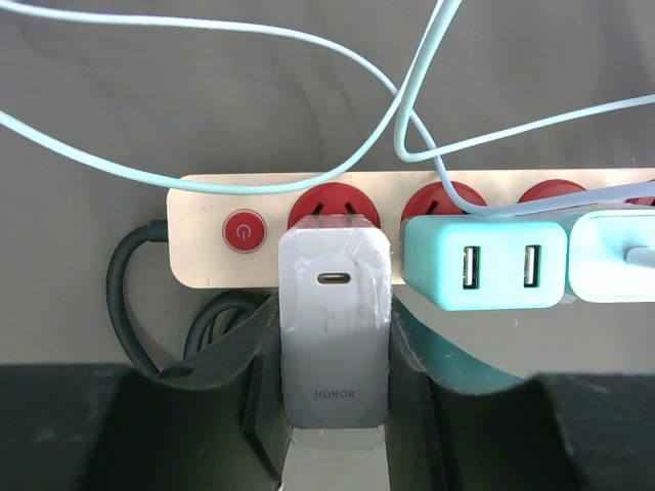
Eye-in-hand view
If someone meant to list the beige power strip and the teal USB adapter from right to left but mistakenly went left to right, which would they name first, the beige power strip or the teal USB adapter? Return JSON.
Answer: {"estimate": "the beige power strip"}
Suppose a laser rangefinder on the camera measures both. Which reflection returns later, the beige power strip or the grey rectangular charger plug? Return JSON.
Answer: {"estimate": "the beige power strip"}
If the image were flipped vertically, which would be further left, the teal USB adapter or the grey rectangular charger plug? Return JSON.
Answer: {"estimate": "the grey rectangular charger plug"}
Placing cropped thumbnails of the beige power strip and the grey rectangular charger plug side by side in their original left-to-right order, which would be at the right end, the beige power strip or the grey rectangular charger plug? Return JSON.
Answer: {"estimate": "the grey rectangular charger plug"}
